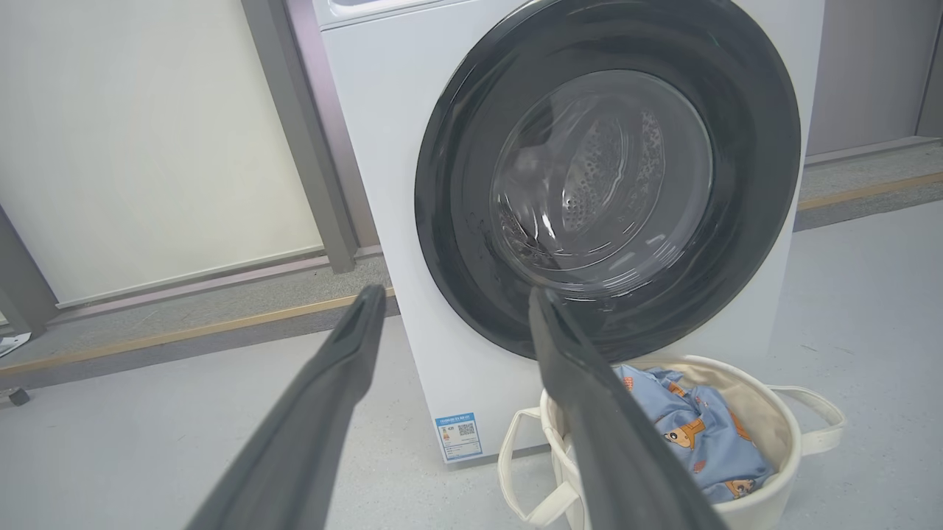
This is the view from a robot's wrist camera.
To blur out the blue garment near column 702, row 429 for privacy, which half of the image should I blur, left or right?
right
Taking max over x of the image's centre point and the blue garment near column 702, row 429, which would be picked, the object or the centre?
the object
